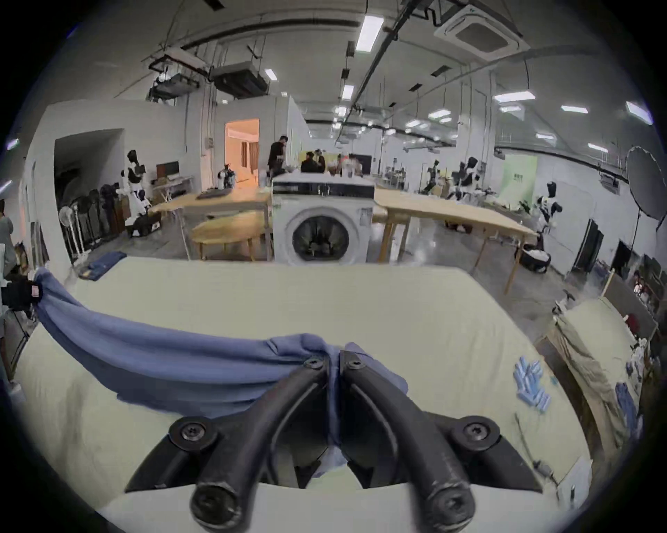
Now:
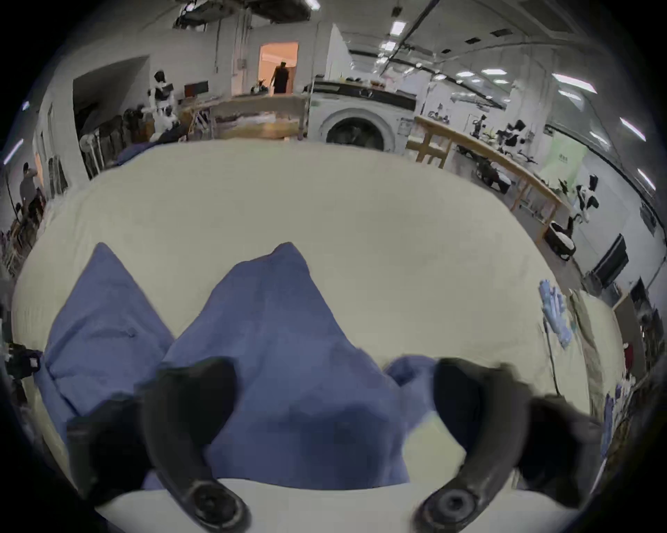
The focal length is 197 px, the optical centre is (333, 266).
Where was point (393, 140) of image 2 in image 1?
[357, 231]
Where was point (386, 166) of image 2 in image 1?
[353, 288]
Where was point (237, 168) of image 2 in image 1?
[211, 321]
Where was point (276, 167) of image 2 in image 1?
[248, 319]
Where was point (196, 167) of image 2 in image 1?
[171, 313]
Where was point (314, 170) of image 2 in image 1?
[285, 321]
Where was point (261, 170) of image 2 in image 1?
[235, 326]
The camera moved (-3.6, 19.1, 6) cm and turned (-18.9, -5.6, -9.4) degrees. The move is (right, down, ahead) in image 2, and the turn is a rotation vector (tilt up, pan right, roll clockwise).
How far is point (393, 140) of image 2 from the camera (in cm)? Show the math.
Match in image 1: (357, 231)
Lens distortion: too large to triangulate
Depth ≈ 94.8 cm
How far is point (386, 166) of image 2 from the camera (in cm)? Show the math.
Match in image 1: (353, 288)
Lens distortion: too large to triangulate
Depth ≈ 54.5 cm
